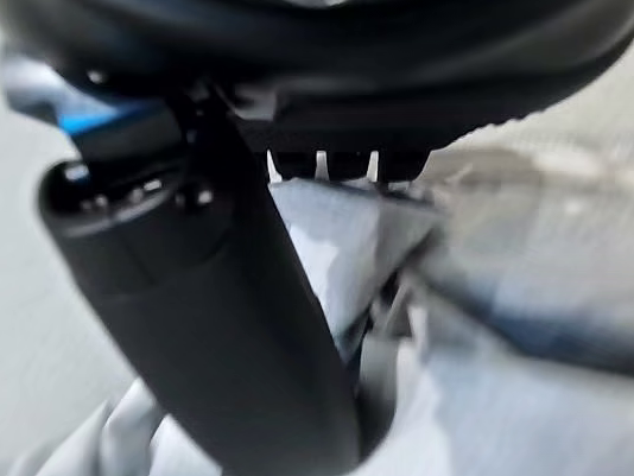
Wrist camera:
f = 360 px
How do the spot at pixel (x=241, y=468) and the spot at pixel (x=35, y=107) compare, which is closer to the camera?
spot at pixel (x=35, y=107)
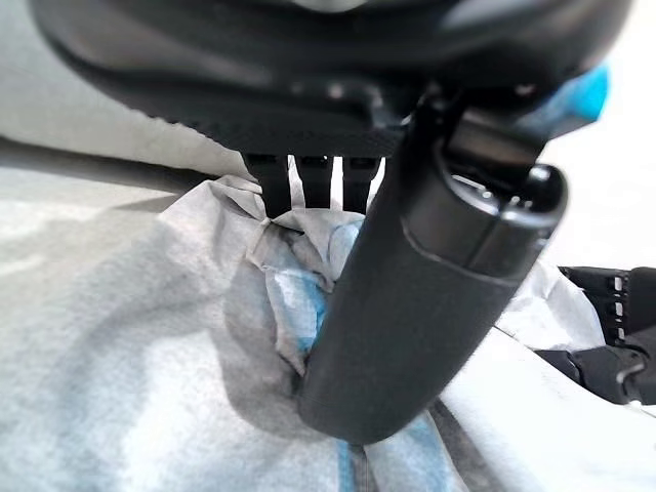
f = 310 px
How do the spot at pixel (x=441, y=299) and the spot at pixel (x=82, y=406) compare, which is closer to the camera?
spot at pixel (x=441, y=299)
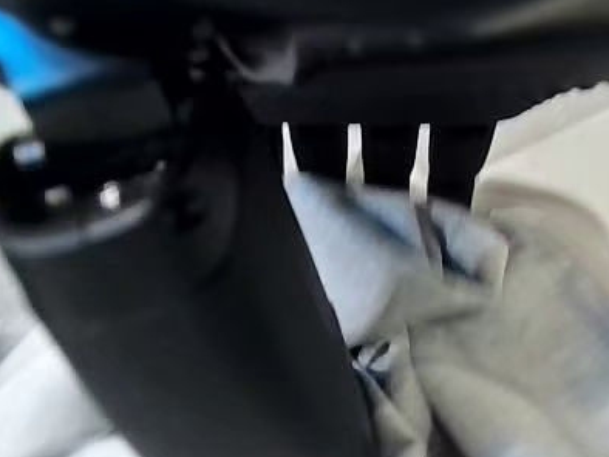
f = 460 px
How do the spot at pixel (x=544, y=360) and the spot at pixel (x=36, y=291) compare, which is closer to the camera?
spot at pixel (x=36, y=291)
